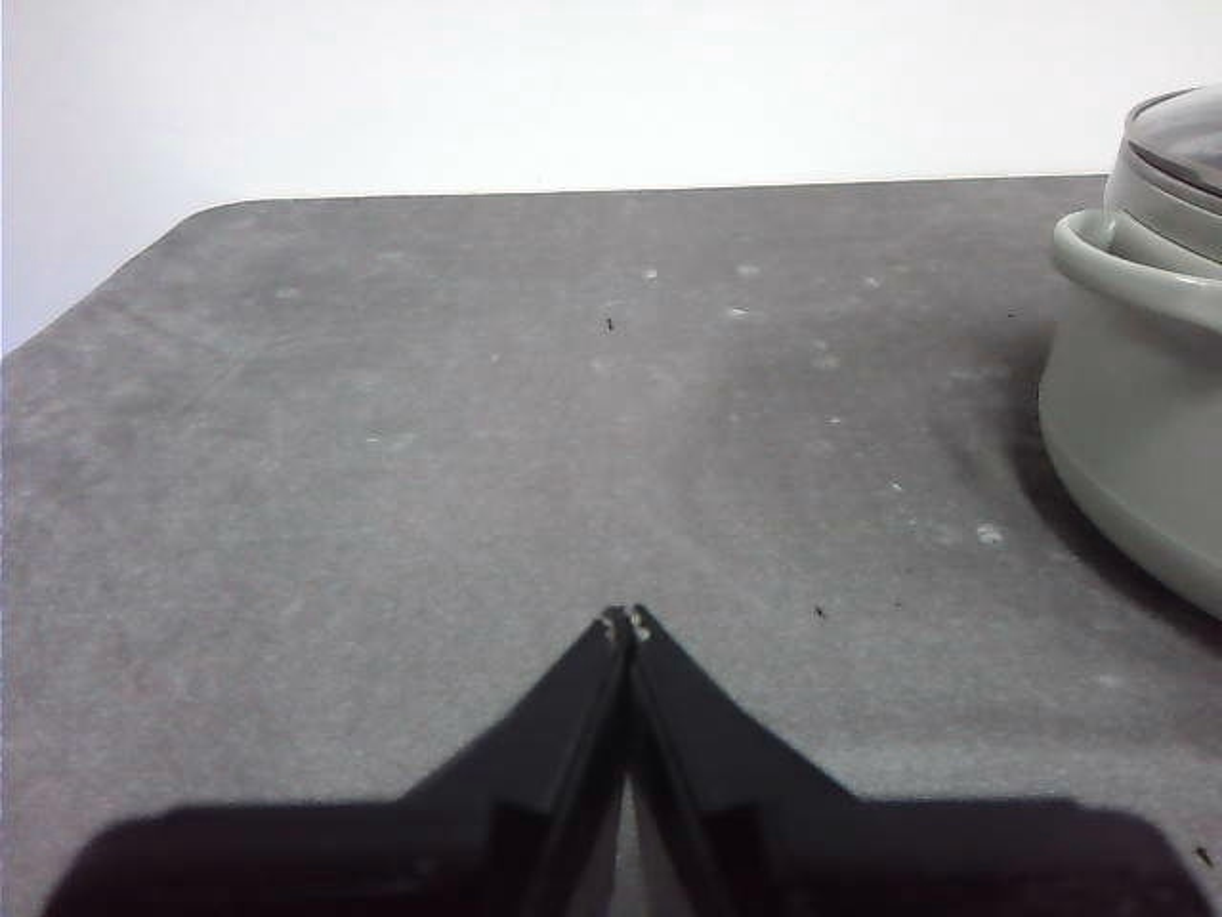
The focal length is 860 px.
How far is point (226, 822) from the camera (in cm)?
5.6
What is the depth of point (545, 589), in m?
0.324
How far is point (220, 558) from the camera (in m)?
0.341
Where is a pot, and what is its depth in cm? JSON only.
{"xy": [1146, 440], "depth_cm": 28.8}
